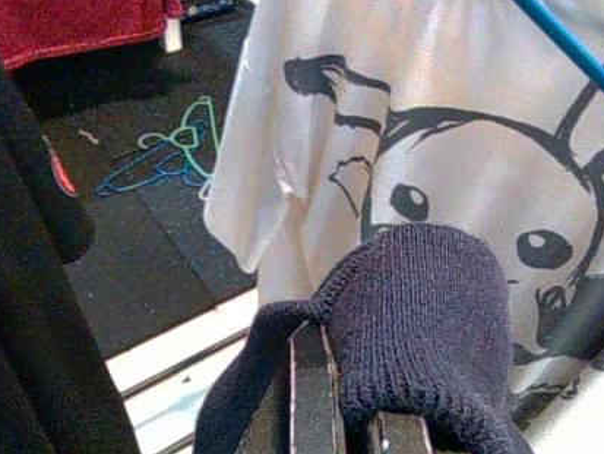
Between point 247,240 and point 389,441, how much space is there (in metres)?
0.501

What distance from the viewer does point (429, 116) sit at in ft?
1.299

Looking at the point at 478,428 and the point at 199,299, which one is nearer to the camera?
the point at 478,428

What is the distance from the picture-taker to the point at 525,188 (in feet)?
1.299

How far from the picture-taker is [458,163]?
0.408 m

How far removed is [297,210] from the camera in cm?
51.1

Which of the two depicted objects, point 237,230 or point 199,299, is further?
point 199,299

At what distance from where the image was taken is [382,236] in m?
0.111

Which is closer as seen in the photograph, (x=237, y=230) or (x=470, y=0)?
(x=470, y=0)

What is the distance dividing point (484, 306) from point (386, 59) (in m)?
0.309

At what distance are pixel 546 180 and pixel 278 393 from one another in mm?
354

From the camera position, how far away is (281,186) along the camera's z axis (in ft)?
1.661

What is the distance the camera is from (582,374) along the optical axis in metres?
0.433

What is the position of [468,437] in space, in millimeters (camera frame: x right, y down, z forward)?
(20, 25, 70)

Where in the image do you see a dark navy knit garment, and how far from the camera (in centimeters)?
(413, 302), 8.8 centimeters

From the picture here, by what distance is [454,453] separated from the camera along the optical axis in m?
0.069

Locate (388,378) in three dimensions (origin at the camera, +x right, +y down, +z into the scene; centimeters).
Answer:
(1.0, 1.8, 7.2)

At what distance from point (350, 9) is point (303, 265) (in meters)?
0.241
